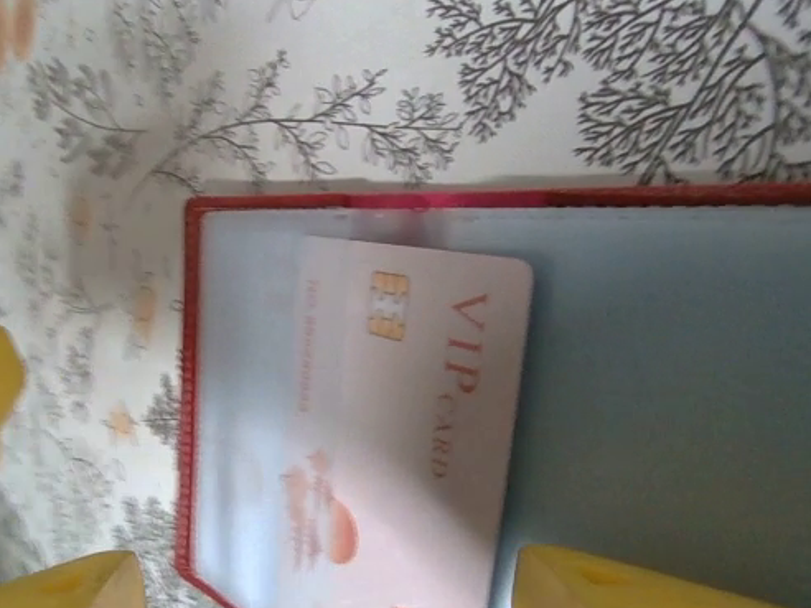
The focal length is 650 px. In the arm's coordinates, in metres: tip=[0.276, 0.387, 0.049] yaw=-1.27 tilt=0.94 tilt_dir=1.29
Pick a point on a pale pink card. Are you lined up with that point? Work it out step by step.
Pale pink card: pixel (399, 448)
Spot straight below the gripper: (457, 534)
Gap right in the image ≈ -0.013 m
Gap up in the image ≈ 0.015 m
Image right, in the arm's axes = (cos(yaw), sin(yaw)) = (cos(-1.27), sin(-1.27)) = (0.296, -0.955)
Image up, in the arm's axes = (-sin(yaw), cos(yaw)) = (0.955, 0.296)
Move = gap right × image right + gap up × image up = -0.013 × (0.296, -0.955) + 0.015 × (0.955, 0.296) = (0.010, 0.017) m
Target = tip + move = (0.276, 0.387) + (0.010, 0.017) = (0.286, 0.404) m
Length of the move = √(0.010² + 0.017²) = 0.01972 m
Lined up (within 0.02 m)? 0.01972 < 0.02, so yes
